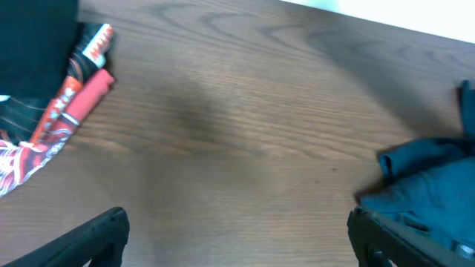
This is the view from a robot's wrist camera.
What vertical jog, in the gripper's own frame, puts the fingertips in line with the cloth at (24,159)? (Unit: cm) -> It's 6.0 cm down.
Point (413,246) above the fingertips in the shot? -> No.
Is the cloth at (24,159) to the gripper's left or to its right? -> Left!
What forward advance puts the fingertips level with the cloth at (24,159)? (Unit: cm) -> 14.0 cm more.
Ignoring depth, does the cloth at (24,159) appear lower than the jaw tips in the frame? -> No.
